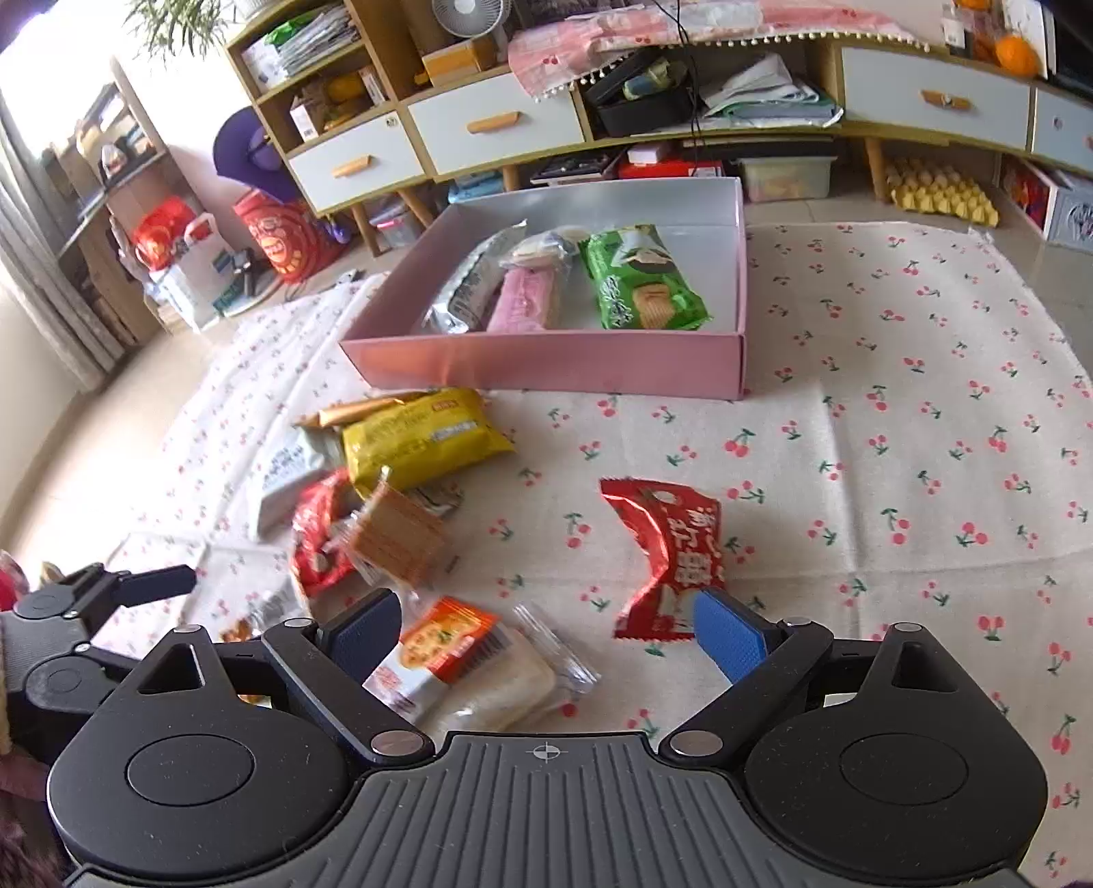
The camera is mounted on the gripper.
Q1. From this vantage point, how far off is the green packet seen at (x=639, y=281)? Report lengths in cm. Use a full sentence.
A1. The estimated depth of the green packet seen at (x=639, y=281) from the camera is 26.8 cm.

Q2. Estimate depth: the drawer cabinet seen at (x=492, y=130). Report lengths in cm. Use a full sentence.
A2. The drawer cabinet seen at (x=492, y=130) lies at roughly 91.7 cm from the camera.

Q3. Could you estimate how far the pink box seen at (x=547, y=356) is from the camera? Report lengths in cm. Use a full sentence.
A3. The pink box seen at (x=547, y=356) lies at roughly 27.1 cm from the camera.

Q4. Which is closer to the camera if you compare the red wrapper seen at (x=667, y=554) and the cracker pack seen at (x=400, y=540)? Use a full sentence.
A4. Comparing the red wrapper seen at (x=667, y=554) and the cracker pack seen at (x=400, y=540), the smaller distance from the camera belongs to the red wrapper.

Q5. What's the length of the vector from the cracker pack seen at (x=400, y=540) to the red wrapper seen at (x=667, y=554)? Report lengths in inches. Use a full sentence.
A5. The cracker pack seen at (x=400, y=540) and the red wrapper seen at (x=667, y=554) are 4.7 in apart.

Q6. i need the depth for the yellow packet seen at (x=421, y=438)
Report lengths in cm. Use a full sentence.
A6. Measured from the camera, the yellow packet seen at (x=421, y=438) is 25.7 cm away.

